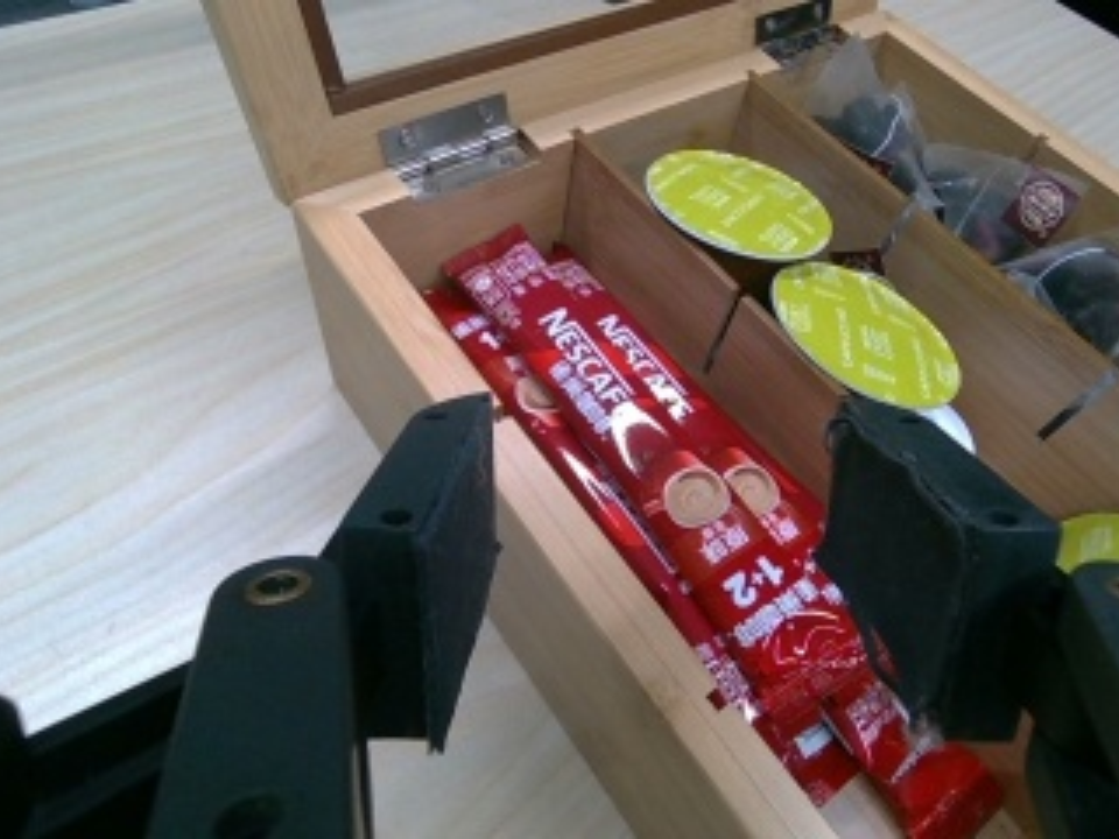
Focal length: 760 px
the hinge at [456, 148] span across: 2 cm
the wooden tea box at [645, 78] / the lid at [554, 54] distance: 3 cm
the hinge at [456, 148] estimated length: 4 cm
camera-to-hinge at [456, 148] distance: 20 cm
